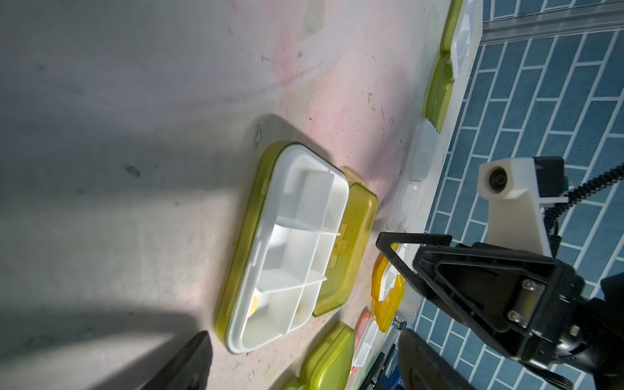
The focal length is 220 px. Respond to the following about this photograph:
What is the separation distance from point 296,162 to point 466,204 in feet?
2.190

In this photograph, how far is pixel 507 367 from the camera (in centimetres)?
57.1

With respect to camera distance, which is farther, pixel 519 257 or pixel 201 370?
pixel 519 257

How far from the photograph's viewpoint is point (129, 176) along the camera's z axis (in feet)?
0.207

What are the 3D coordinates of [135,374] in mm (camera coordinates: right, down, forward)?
(-62, 57, 79)

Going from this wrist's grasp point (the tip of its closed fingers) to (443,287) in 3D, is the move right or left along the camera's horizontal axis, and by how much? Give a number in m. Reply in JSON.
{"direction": "right", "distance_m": 0.108}

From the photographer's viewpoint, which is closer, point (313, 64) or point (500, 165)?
point (313, 64)

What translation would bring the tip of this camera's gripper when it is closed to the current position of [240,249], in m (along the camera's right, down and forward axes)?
(-0.029, -0.034, 0.003)

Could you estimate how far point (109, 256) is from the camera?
0.211ft

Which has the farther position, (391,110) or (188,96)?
(391,110)

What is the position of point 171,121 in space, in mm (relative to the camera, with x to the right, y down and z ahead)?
(-41, -25, 68)

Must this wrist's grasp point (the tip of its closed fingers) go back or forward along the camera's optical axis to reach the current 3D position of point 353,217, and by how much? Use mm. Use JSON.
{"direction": "forward", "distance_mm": 78}

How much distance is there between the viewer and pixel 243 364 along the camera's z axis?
0.419ft

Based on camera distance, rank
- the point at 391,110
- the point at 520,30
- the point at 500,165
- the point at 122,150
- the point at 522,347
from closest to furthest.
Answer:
the point at 122,150, the point at 522,347, the point at 500,165, the point at 391,110, the point at 520,30

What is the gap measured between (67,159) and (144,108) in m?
0.022

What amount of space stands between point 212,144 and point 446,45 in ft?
1.029

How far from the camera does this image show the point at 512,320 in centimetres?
13.4

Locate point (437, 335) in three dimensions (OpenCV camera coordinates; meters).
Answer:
(0.404, 0.359, 0.664)

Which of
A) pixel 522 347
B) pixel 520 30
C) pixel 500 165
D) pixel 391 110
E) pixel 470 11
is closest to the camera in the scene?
pixel 522 347

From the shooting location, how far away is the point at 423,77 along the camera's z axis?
0.246 meters

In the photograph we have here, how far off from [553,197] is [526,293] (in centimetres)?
7.0

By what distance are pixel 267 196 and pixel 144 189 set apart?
4.2cm

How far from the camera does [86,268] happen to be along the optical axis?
6.1 centimetres

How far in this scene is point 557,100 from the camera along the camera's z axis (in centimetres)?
47.8

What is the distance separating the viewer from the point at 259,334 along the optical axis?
4.41 inches

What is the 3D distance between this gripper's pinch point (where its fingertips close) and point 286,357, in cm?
9.3

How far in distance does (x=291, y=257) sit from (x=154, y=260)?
0.061 meters
